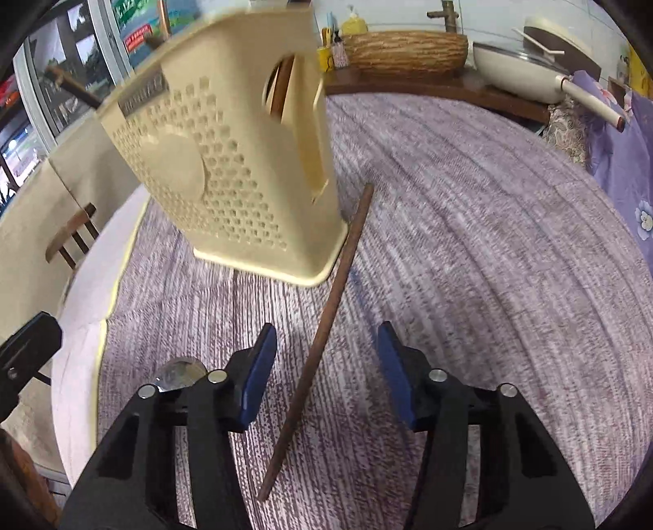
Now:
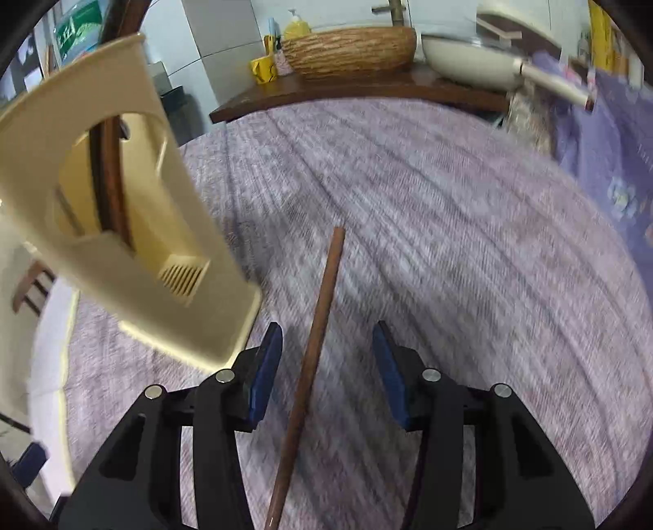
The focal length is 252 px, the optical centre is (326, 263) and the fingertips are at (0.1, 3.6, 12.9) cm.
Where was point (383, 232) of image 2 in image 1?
[444, 195]
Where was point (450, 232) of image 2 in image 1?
[494, 200]
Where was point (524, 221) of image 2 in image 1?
[551, 201]
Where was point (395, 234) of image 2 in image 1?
[453, 197]
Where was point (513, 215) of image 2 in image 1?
[542, 196]
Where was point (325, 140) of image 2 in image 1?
[389, 125]
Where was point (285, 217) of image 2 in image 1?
[363, 176]
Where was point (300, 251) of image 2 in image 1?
[379, 200]
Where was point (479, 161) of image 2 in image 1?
[517, 155]
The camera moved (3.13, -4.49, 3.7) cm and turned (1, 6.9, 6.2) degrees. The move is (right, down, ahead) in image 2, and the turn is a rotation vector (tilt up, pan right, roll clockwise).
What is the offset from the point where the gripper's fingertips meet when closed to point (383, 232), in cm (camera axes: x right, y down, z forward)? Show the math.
Match in image 1: (444, 195)
Lens distortion: too large to triangulate
Estimated depth ≈ 17.0 cm
Right of the camera ≈ 4.0 cm
Down from the camera ≈ -2.2 cm
From the fingertips = (right, down, depth) - fingertips = (4.0, -2.2, 17.0) - (0.1, 3.6, 12.9) = (3.9, -5.8, 4.1) cm
Would closing now pinch that exact spot? no
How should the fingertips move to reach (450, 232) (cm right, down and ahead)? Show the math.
Match in image 1: (494, 200)
Lens distortion: too large to triangulate
Estimated depth ≈ 16.0 cm
Right of the camera ≈ 8.7 cm
Down from the camera ≈ -2.2 cm
From the fingertips = (right, down, depth) - fingertips = (8.7, -2.2, 16.0) - (0.1, 3.6, 12.9) = (8.6, -5.8, 3.1) cm
Would closing now pinch that exact spot? no
